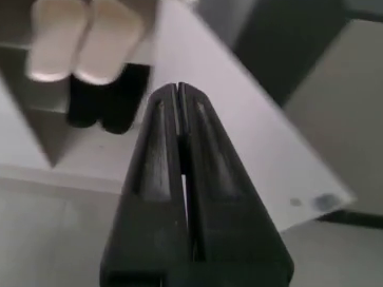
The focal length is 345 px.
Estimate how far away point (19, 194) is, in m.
1.131
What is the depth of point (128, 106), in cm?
82.5
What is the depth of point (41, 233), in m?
1.091
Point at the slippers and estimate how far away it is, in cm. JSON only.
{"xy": [105, 43], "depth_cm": 61.8}
